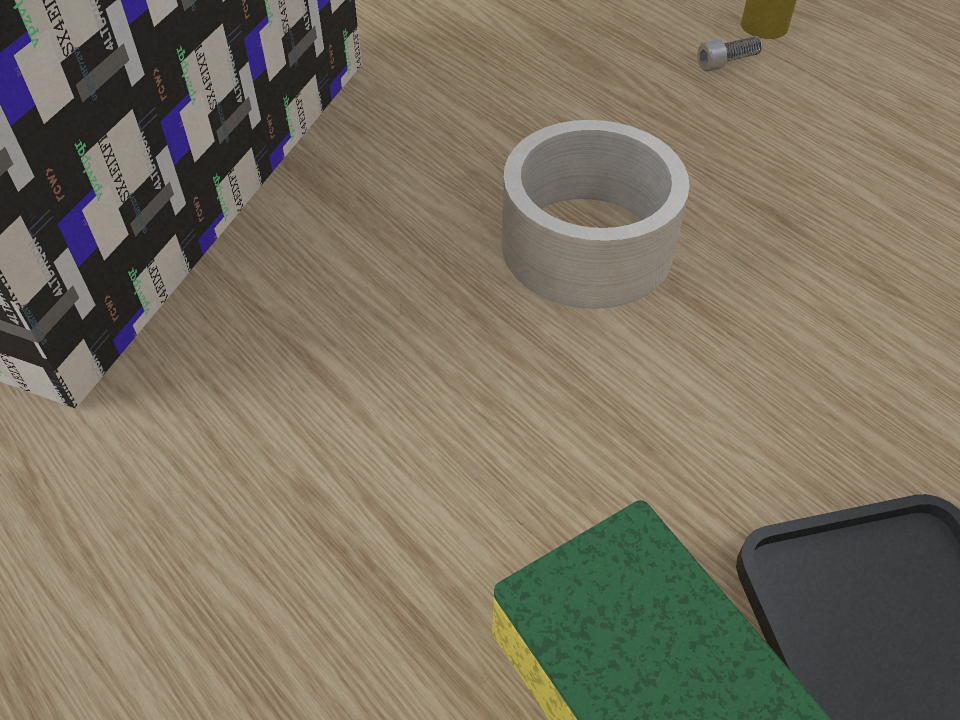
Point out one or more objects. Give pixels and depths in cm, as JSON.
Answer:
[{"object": "bolt", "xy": [726, 52], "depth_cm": 59.1}]

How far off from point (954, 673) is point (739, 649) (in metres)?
0.099

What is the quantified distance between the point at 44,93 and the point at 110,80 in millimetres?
38

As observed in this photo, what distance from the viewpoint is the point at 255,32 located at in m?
0.478

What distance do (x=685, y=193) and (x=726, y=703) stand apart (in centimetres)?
24.8

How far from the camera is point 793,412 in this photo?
1.409ft

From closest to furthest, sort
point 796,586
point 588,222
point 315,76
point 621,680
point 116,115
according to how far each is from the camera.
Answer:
point 621,680, point 796,586, point 116,115, point 588,222, point 315,76

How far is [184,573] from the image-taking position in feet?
1.237

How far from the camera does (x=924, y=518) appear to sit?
15.39 inches

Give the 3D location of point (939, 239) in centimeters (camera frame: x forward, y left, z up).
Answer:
(50.4, -25.2, 6.6)

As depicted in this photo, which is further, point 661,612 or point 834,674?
point 834,674

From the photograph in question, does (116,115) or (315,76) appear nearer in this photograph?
(116,115)

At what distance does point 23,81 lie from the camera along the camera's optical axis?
0.343 meters

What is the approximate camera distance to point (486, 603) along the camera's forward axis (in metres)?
0.369

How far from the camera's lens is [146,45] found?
40.2cm

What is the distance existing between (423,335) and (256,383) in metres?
0.084

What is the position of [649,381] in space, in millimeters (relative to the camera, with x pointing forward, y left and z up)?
(441, -81, -10)

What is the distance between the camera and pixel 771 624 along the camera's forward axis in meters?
0.353
